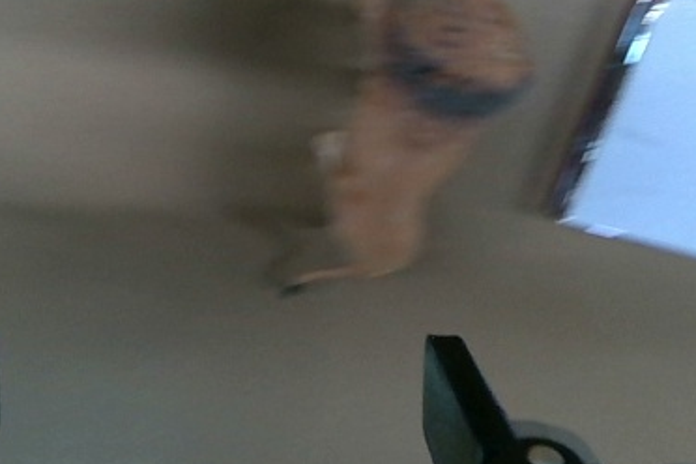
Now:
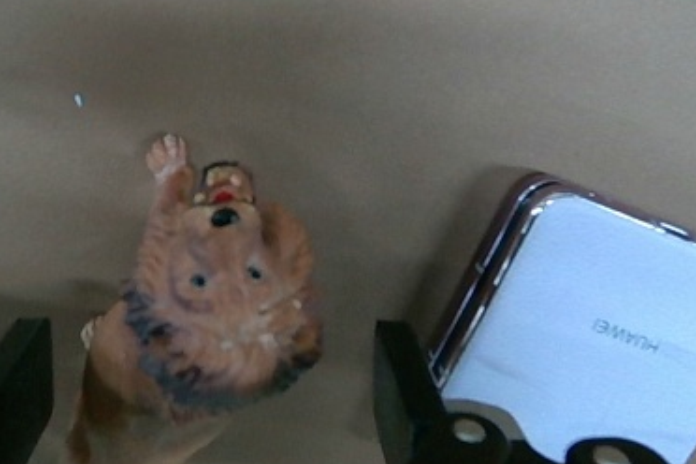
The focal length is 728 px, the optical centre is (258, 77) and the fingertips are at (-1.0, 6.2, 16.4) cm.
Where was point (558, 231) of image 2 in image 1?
[675, 22]
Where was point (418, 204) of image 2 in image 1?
[557, 20]
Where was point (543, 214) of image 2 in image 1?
[662, 9]
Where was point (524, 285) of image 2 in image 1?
[650, 68]
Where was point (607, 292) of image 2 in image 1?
out of view
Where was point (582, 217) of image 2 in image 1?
[694, 11]
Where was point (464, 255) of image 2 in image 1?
[596, 58]
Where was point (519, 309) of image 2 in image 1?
[648, 88]
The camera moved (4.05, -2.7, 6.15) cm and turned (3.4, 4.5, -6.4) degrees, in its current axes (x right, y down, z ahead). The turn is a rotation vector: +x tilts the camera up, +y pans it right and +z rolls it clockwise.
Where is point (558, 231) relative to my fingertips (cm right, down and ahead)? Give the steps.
Same point in image 1: (675, 22)
Lens distortion: small
Without the rotation = (675, 22) rotated by (-3.4, -4.5, 6.4) degrees = (603, 108)
Disparity in y = 108 - 231 = -123 px
Pixels from centre = 108 - 77 = 31 px
Depth = (focal length × move down - pixels from centre × move ahead) / disparity = (728 × (-2.7) - 31 × 6.15) / (-123) = (-1965.6 - 190.65) / (-123) = -2156.25 / (-123) = 17.5 cm
Right of the camera = (x - centre x) × depth / focal length = (558 - 258) × 17.5 / 728 = 7.2 cm
Down from the camera = (y - centre y) × depth / focal length = (231 - 77) × 17.5 / 728 = 3.7 cm
From the fingertips = (right, down, depth) - fingertips = (7.2, 3.7, 17.5) - (-1.0, 6.2, 16.4) = (8.2, -2.5, 1.1) cm
Between the fingers? no
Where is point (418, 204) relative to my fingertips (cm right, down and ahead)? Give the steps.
Same point in image 1: (557, 20)
Lens distortion: small
Without the rotation = (557, 20) rotated by (-3.4, -4.5, 6.4) degrees = (494, 94)
Disparity in y = 94 - 204 = -110 px
Pixels from centre = 94 - 77 = 17 px
Depth = (focal length × move down - pixels from centre × move ahead) / disparity = (728 × (-2.7) - 17 × 6.15) / (-110) = (-1965.6 - 104.55) / (-110) = -2070.15 / (-110) = 18.8 cm
Right of the camera = (x - centre x) × depth / focal length = (418 - 258) × 18.8 / 728 = 4.1 cm
Down from the camera = (y - centre y) × depth / focal length = (204 - 77) × 18.8 / 728 = 3.3 cm
From the fingertips = (right, down, depth) - fingertips = (4.1, 3.3, 18.8) - (-1.0, 6.2, 16.4) = (5.1, -2.9, 2.4) cm
Between the fingers? no
